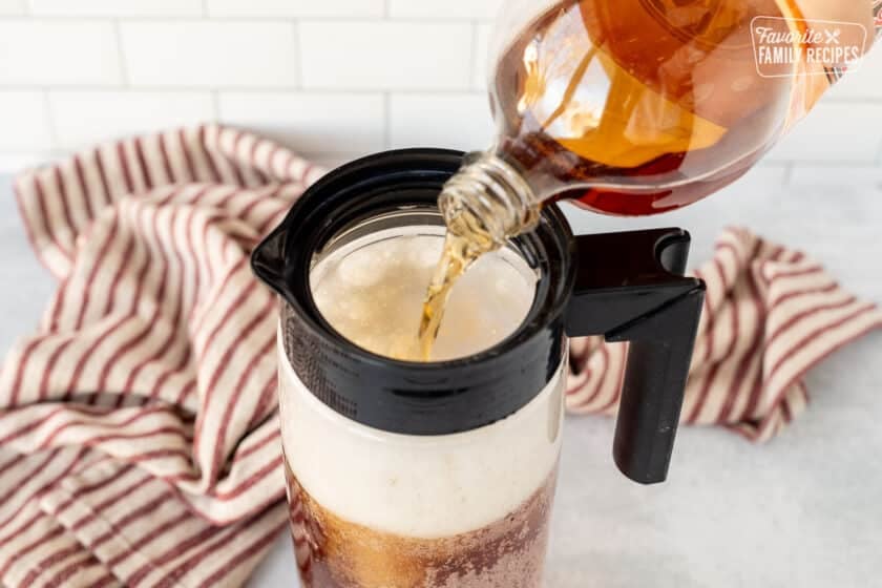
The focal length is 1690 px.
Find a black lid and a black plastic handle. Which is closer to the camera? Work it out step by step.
Black lid: at (403, 379), depth ≈ 60.7 cm
Black plastic handle: at (652, 330), depth ≈ 66.9 cm
Depths: 60.7 < 66.9
Closer to the camera: black lid
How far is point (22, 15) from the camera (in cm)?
98.7
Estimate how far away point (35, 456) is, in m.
0.88
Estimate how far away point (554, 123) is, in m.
0.63
